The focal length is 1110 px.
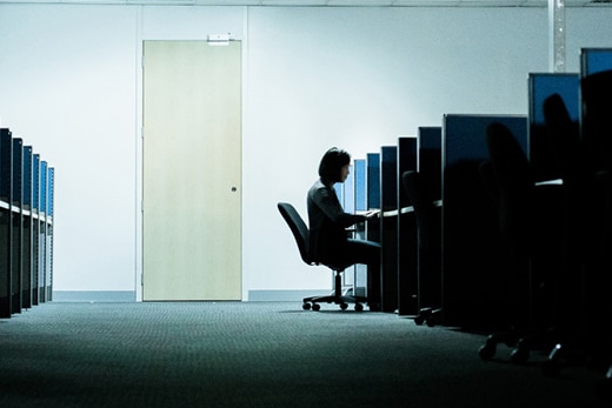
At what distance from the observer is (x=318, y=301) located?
8199mm

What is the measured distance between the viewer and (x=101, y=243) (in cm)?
1050

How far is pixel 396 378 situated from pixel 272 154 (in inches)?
287

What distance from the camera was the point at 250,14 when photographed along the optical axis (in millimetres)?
10665

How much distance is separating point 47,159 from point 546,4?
5055mm

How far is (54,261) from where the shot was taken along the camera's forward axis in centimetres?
1048

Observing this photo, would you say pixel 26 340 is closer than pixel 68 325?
Yes

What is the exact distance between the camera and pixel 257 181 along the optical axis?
10.6 m

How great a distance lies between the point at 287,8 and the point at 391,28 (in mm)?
1032

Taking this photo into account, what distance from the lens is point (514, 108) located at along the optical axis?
10.8 meters

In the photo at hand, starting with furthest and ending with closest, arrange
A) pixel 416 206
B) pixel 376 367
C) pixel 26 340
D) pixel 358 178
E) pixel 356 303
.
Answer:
pixel 358 178 → pixel 356 303 → pixel 416 206 → pixel 26 340 → pixel 376 367

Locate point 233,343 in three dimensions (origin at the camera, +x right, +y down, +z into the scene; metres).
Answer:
(-0.31, 0.60, 4.76)

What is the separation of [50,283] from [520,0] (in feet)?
17.0

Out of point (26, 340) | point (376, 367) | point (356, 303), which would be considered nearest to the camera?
point (376, 367)

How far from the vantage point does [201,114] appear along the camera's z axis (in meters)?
10.5

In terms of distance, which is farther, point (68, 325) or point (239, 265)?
point (239, 265)

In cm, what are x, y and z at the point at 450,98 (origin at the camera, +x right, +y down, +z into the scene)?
(141, -104, 1086)

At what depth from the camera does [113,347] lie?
4616 millimetres

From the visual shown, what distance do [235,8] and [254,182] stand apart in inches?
66.6

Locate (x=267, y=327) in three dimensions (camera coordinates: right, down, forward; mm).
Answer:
(-206, 665, 5991)

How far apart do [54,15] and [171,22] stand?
110 cm

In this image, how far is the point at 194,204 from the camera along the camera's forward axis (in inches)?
414

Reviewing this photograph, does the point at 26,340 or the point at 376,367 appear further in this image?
the point at 26,340
